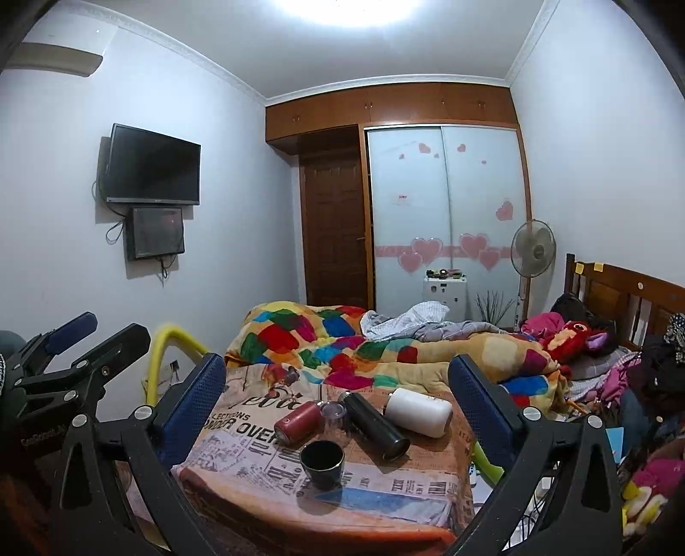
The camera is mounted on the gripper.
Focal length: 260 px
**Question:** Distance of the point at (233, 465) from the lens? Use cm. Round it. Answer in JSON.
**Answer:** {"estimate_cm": 42}

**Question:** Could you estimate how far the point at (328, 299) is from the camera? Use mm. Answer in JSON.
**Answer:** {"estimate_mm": 3251}

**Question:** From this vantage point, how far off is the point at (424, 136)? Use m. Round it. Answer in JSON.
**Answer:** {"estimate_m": 2.03}

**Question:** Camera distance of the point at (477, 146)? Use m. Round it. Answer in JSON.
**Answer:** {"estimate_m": 1.89}

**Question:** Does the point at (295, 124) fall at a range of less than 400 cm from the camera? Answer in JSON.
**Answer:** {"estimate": true}

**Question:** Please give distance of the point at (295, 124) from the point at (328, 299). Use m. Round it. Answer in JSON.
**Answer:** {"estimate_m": 2.06}

